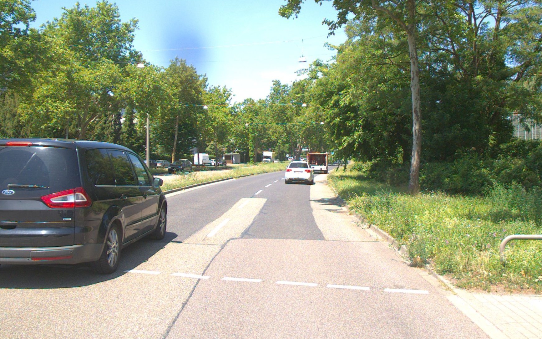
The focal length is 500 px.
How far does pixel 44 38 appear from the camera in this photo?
31.5m

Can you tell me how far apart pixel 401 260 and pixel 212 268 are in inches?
111

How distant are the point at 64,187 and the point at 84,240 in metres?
0.72

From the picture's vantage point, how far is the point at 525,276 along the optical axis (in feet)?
18.9

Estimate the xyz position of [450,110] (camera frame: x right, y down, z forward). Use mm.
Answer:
(7442, -2320, 20828)

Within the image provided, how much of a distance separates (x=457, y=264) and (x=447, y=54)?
67.8 feet

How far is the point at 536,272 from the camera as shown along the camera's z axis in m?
5.85

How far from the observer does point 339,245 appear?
8.66 metres

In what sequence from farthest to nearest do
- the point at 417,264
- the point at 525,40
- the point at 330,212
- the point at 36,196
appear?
the point at 525,40
the point at 330,212
the point at 417,264
the point at 36,196

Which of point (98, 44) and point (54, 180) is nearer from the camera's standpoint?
point (54, 180)

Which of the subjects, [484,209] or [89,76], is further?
[89,76]

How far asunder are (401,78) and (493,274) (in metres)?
22.6

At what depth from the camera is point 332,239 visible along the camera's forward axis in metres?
9.35

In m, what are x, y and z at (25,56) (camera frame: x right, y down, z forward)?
(-14.80, -6.47, 30.61)

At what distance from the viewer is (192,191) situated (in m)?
21.5

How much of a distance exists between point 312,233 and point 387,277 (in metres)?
3.80

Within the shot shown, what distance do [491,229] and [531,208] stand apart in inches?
89.5

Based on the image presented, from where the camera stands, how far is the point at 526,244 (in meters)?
6.47

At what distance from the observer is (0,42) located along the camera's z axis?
29280 millimetres

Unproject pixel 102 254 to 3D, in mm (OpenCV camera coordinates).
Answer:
(-2128, 1029, 6438)

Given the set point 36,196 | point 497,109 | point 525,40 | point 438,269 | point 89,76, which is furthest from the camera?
point 89,76

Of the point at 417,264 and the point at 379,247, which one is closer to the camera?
the point at 417,264

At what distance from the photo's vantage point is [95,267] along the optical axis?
592 cm
